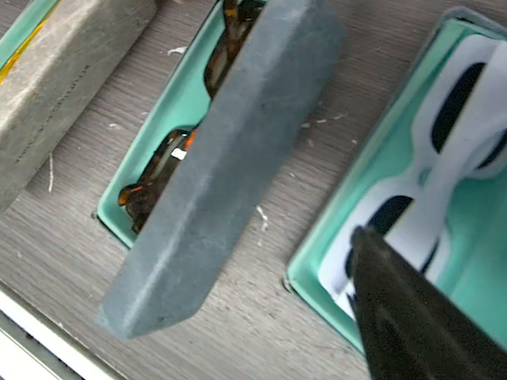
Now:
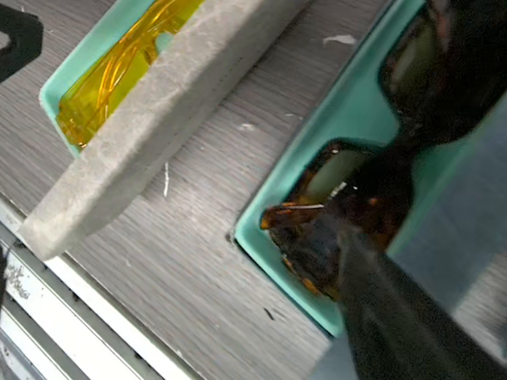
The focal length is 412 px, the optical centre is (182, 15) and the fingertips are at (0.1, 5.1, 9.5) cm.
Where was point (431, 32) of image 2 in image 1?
[230, 39]
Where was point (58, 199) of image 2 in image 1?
out of view
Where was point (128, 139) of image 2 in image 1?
out of view
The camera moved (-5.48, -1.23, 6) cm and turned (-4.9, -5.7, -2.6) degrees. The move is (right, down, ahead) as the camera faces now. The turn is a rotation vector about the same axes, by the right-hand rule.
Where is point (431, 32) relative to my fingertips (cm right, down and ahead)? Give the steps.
In image 1: (230, 39)
Lens distortion: small
With the camera's turn undone = (230, 39) rotated by (4.9, 5.7, 2.6) degrees = (272, 7)
Parallax in x = 272 − 431 = -159 px
Pixels from centre = 272 − 182 = 90 px
Depth = (focal length × move right − pixels from centre × move ahead) / parallax = (412 × (-5.48) − 90 × 6) / (-159) = (-2257.76 − 540) / (-159) = -2797.76 / (-159) = 17.6 cm
Right of the camera = (x − centre x) × depth / focal length = (431 − 182) × 17.6 / 412 = 10.6 cm
Down from the camera = (y − centre y) × depth / focal length = (32 − 15) × 17.6 / 412 = 0.7 cm
Offset = (right, down, depth) − fingertips = (10.6, 0.7, 17.6) − (0.1, 5.1, 9.5) = (10.5, -4.4, 8.1) cm
Between the fingers? no
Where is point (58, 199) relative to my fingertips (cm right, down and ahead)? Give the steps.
In image 1: out of view, so can't triangulate
Estimated depth ≈ 16.2 cm
Right of the camera ≈ -4.9 cm
Down from the camera ≈ 6.7 cm
Offset = (right, down, depth) − fingertips = (-4.9, 6.7, 16.2) − (0.1, 5.1, 9.5) = (-5.0, 1.6, 6.7) cm
Between the fingers? no
